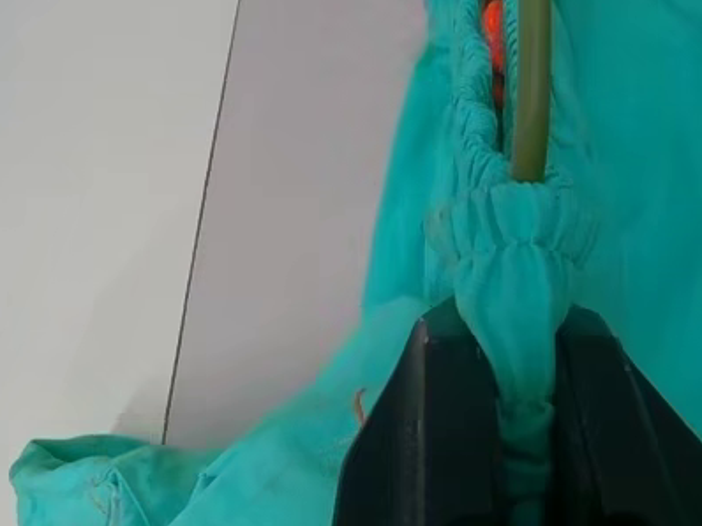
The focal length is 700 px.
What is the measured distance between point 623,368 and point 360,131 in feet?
0.88

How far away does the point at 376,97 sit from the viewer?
0.33 m

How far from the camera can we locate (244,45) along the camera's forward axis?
37.7cm

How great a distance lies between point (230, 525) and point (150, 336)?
0.14 metres

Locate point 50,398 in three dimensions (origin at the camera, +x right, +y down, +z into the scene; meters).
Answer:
(-0.138, 0.063, 0.337)

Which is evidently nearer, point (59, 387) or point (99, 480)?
point (99, 480)

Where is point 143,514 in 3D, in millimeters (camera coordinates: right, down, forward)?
(-68, 83, 236)

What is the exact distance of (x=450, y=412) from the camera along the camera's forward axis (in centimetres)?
6.5

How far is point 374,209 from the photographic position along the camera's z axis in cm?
30.7

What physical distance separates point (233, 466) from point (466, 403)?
0.508ft

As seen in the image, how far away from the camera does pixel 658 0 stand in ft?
0.87

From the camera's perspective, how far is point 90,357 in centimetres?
33.6

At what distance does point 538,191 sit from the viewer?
0.07m

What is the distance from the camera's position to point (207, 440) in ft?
0.97

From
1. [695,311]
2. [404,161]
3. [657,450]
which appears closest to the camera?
[657,450]

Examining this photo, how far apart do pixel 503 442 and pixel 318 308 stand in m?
0.23

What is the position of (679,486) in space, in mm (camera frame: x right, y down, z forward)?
(30, 21, 60)

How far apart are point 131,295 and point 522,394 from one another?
296 mm

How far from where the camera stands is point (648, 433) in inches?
2.48

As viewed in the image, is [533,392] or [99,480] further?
[99,480]

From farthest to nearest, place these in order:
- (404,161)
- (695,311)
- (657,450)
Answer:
(404,161), (695,311), (657,450)

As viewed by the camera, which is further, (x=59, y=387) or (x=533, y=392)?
(x=59, y=387)
